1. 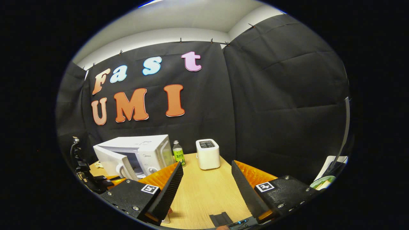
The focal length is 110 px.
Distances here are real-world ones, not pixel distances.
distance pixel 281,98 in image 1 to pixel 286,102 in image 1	53mm
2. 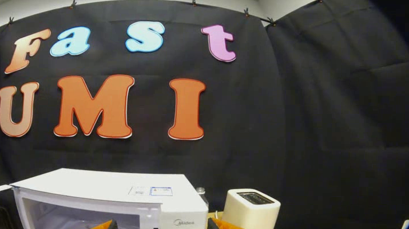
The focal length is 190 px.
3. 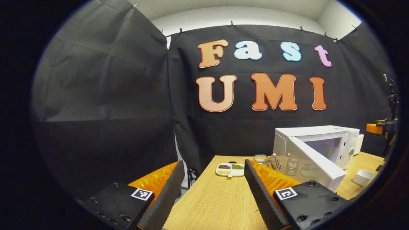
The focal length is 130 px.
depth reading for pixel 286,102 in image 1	506mm
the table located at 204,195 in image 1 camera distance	312mm
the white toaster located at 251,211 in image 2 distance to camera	452mm
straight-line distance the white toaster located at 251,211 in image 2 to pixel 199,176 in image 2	395mm
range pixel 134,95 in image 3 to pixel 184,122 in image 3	524mm
